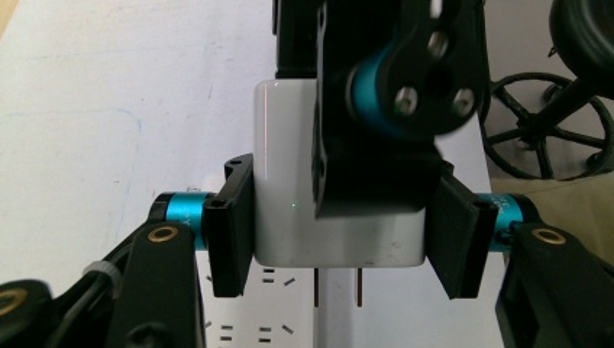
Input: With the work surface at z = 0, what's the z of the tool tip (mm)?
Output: The tips are 134 millimeters up.
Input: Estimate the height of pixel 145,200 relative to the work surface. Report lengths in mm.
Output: It's 0 millimeters up.
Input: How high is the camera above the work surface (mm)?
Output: It's 244 millimeters up.
